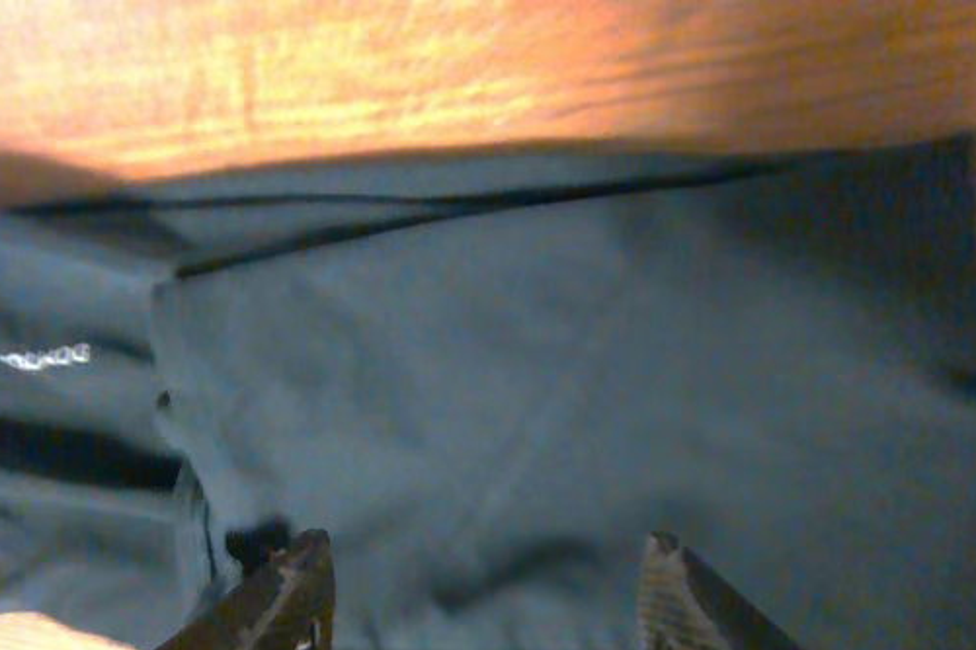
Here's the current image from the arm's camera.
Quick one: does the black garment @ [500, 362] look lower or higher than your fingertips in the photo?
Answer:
higher
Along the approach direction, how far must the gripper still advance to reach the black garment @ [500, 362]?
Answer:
about 0.100 metres
